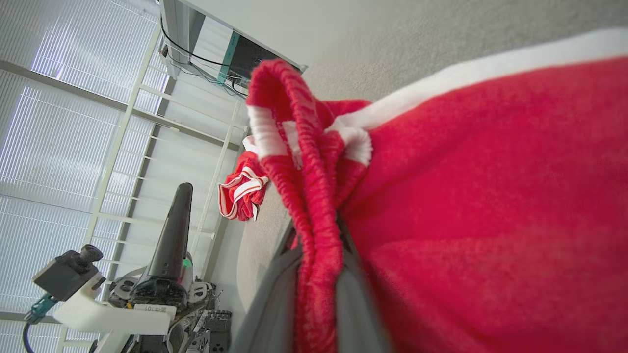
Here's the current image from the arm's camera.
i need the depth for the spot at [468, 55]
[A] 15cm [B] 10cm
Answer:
[A] 15cm
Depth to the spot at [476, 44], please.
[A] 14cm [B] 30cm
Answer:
[A] 14cm
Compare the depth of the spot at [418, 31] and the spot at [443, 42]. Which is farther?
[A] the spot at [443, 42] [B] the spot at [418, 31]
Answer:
[B] the spot at [418, 31]
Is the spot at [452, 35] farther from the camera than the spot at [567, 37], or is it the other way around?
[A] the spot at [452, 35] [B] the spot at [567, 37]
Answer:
[A] the spot at [452, 35]
